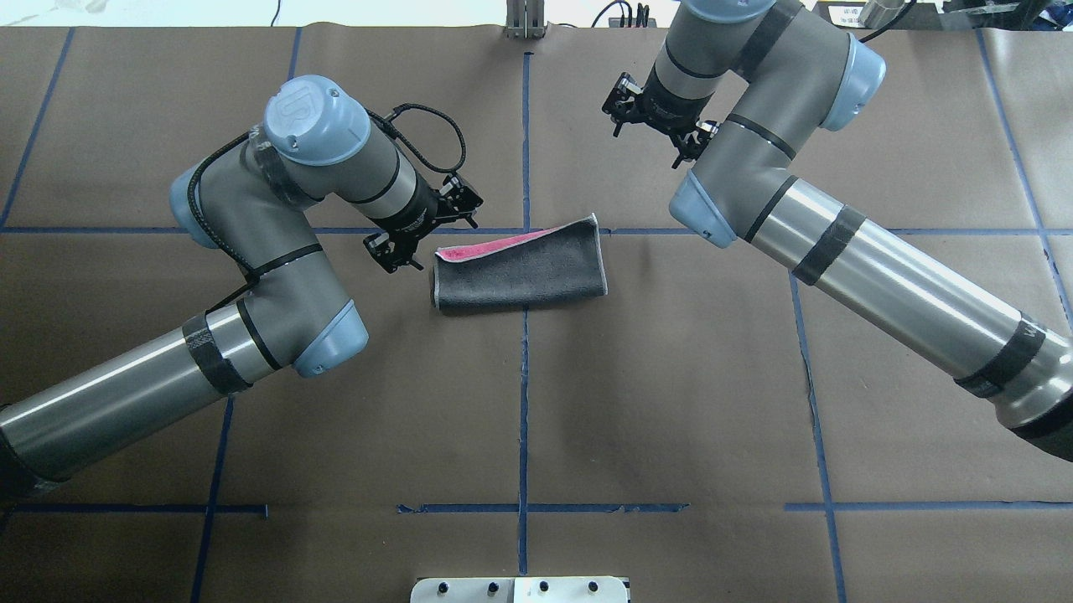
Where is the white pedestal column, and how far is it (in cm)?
(516, 589), 68.6 cm
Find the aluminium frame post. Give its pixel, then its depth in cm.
(525, 18), 99.2 cm
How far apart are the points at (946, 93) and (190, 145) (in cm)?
125.0
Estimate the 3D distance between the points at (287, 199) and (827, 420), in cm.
72.1
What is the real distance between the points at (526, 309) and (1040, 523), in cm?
72.8
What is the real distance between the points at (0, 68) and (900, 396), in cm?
151.9
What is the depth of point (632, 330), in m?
0.84
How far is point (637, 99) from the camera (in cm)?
71.6
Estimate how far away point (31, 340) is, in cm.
82.5
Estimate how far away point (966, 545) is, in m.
0.74
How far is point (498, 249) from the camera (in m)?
0.87
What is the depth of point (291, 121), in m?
0.49
